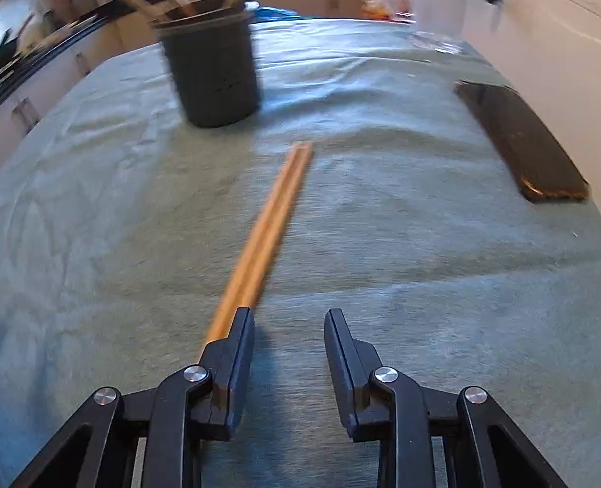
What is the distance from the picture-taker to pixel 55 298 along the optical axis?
150mm

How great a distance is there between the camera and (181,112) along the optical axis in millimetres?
257

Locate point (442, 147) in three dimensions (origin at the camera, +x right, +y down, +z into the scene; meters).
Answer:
(0.108, -0.072, 0.201)

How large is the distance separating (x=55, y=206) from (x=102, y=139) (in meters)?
0.093

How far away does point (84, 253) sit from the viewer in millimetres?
169

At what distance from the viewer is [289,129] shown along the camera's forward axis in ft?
0.728

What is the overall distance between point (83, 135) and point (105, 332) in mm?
263

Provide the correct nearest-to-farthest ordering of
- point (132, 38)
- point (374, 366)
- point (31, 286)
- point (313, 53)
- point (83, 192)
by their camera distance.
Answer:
point (374, 366)
point (31, 286)
point (83, 192)
point (313, 53)
point (132, 38)

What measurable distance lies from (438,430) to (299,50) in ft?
1.298

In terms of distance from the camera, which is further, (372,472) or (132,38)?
(132,38)

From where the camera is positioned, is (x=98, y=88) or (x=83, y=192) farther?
(x=98, y=88)

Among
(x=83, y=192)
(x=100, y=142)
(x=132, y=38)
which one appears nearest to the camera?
(x=83, y=192)

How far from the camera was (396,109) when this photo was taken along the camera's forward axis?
231 mm

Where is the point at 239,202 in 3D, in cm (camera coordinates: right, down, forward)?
(-3.7, -2.6, 18.2)

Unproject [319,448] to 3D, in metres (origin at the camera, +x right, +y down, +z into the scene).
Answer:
(0.009, 0.084, 0.103)

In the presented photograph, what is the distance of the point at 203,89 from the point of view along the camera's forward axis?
0.668 feet

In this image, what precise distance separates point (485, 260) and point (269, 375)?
12.8 cm

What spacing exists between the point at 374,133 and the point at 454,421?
7.85 inches

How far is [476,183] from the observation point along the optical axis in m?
0.178

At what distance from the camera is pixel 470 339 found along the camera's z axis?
4.80 inches

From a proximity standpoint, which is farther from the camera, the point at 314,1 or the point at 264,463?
the point at 314,1

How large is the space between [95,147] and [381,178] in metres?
0.274

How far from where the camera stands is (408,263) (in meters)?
0.150
